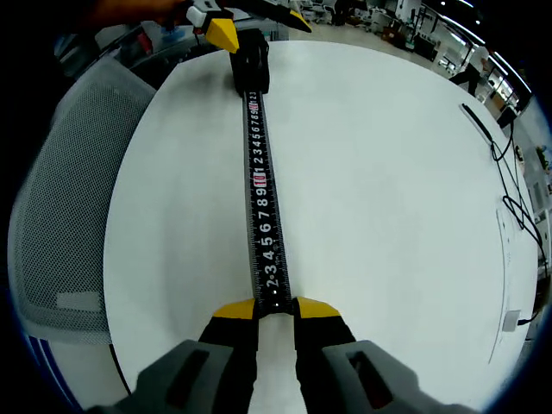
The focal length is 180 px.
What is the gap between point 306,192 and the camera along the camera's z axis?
15.3 cm

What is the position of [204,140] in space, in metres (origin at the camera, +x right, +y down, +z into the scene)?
(-0.081, -0.082, 0.179)

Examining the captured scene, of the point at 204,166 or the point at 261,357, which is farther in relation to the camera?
the point at 204,166

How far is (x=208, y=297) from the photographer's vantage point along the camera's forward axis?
130mm

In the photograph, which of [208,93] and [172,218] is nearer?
[172,218]

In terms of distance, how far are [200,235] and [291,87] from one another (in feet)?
0.704

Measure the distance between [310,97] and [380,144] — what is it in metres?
0.105

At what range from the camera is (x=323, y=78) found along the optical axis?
0.692ft

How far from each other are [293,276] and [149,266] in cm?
13.5

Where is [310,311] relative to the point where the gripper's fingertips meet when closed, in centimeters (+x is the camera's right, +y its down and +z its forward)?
(1.3, -0.8, -3.7)

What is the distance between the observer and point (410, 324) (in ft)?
0.362

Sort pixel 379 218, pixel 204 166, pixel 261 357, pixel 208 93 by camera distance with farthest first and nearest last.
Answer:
pixel 208 93 > pixel 204 166 > pixel 379 218 > pixel 261 357

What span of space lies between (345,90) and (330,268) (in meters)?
0.230

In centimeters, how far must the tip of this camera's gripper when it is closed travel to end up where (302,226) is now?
5.7

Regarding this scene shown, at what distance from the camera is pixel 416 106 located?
0.638 feet

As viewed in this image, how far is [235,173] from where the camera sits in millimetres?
163

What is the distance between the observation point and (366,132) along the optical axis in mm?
174

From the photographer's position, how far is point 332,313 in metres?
0.085

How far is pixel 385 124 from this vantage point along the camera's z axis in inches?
7.01

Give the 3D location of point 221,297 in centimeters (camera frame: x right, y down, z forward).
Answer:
(-4.5, 6.7, 12.9)

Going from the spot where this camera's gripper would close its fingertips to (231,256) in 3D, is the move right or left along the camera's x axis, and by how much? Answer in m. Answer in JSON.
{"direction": "left", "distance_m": 0.041}

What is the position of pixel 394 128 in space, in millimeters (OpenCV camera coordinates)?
(145, -106, 176)

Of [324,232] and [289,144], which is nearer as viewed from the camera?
[324,232]

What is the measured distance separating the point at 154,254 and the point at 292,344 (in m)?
0.145

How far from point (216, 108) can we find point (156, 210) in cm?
14.6

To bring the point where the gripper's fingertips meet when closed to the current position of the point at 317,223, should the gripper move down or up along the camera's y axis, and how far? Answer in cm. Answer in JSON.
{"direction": "up", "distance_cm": 5.4}

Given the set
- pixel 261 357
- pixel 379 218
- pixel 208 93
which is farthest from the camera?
pixel 208 93
